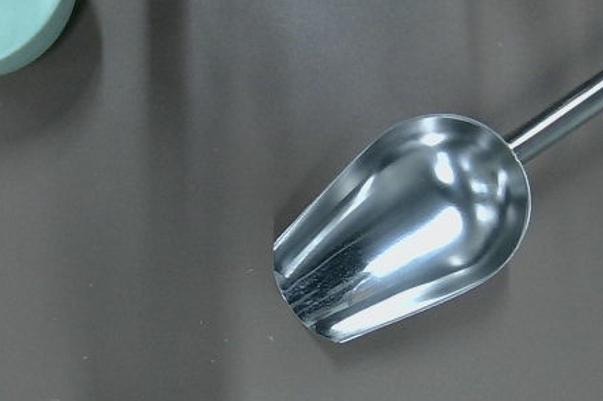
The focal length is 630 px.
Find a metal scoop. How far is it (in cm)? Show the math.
Location: (423, 218)
Edges: (422, 117), (528, 224)
Apparent size = sqrt((528 - 422)^2 + (224 - 117)^2) = 151 px
True size: about 8.2 cm
Depth = focal length * true size / apparent size = 630 * 8.2 / 151 = 34.2 cm
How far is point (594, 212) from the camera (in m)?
0.37
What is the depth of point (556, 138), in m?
0.34
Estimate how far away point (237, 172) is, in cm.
38.7
